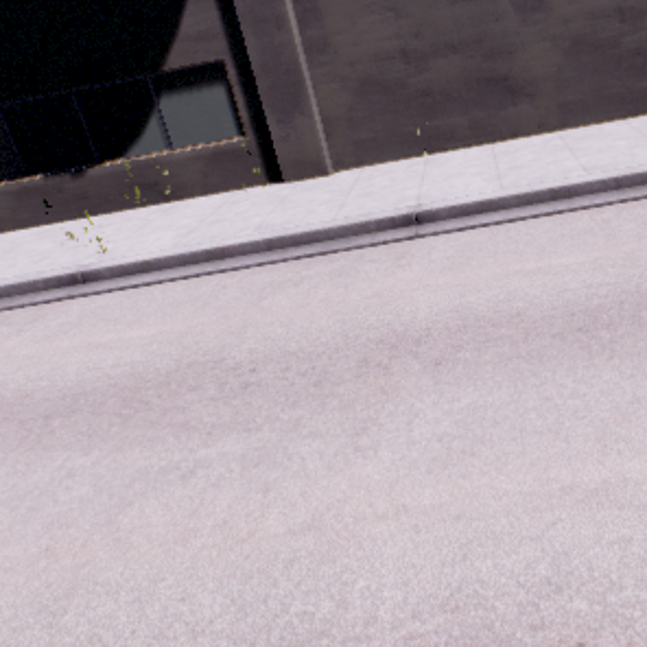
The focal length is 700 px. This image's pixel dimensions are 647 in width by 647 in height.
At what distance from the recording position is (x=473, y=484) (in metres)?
4.45

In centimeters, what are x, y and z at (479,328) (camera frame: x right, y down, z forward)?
(149, 5, 644)

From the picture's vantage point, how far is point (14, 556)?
17.2ft

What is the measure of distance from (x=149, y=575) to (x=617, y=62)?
1148cm

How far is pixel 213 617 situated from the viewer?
13.5 ft

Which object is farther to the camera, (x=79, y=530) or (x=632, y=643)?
(x=79, y=530)

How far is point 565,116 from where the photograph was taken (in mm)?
12392

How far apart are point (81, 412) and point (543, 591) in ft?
16.1

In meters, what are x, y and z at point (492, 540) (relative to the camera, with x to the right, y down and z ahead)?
(0.98, 1.24, 3.95)

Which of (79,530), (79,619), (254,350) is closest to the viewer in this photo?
(79,619)

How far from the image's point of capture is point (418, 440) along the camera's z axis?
5.08 metres

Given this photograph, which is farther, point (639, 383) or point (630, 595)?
point (639, 383)

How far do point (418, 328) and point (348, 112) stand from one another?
7.54 meters

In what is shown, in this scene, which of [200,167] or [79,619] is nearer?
[79,619]

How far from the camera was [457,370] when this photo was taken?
584cm

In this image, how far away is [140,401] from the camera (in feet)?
22.9

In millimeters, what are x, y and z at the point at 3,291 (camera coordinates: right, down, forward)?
(-4583, -507, 11395)

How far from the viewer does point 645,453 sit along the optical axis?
420cm

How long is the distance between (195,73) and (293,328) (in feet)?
25.7

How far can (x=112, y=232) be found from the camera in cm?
1311

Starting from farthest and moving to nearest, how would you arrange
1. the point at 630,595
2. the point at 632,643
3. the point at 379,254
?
the point at 379,254 → the point at 630,595 → the point at 632,643

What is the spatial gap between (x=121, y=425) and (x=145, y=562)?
208 cm

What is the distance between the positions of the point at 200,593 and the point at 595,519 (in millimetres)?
2318
